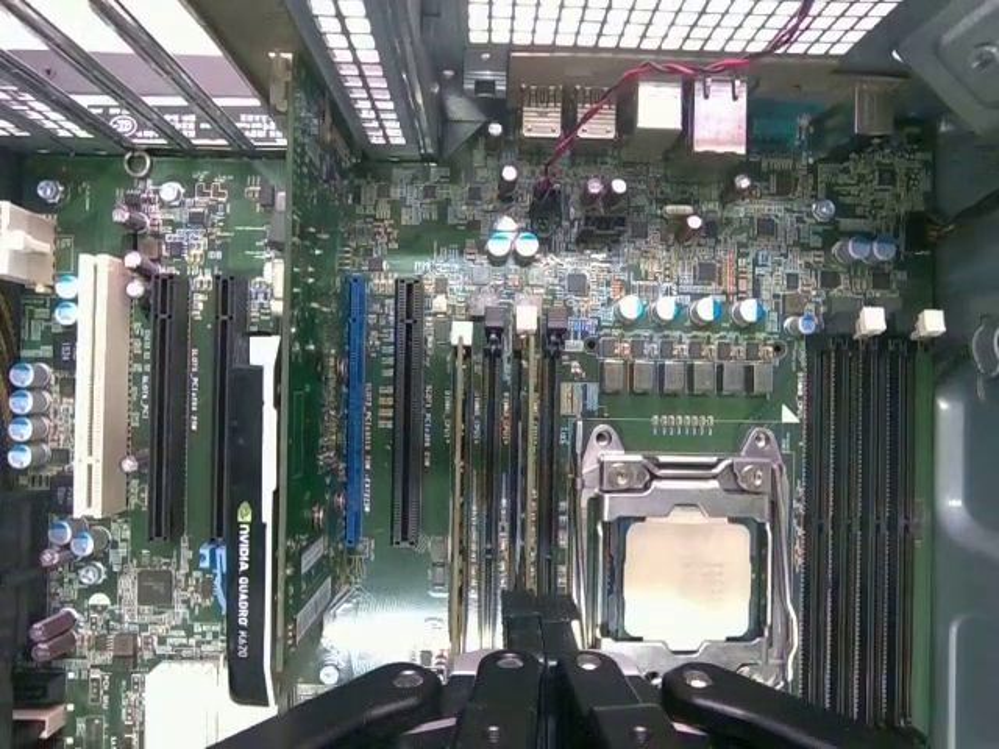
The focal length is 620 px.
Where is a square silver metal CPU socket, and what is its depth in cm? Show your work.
Location: (681, 562)
Edges: (570, 551), (790, 558)
Size in pixels = sqrt((790 - 570)^2 + (558 - 551)^2) = 220 px
Real size ≈ 7.6 cm
Depth = focal length * real size / size in pixels = 620 * 7.6 / 220 = 21.4 cm
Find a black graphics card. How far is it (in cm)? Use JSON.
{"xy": [252, 531], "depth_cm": 14.4}
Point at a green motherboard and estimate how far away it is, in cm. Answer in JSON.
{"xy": [391, 234], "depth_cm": 21.5}
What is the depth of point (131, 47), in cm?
14.7
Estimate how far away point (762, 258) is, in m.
0.218
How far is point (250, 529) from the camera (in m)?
0.144
